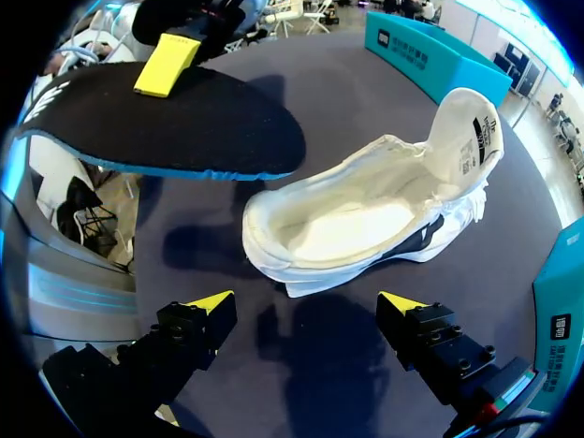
Q1. How far is the shoe at pixel [359, 218] from me, looking through this camera in millimetres?
A1. About 186 millimeters.

Q2. How far is point [183, 164] from me, looking through this camera in millimetres?
A2. About 66 millimeters.

Q3. How far is the insole at pixel [162, 124] from me, looking through this camera in millimetres?
A3. About 66 millimeters.

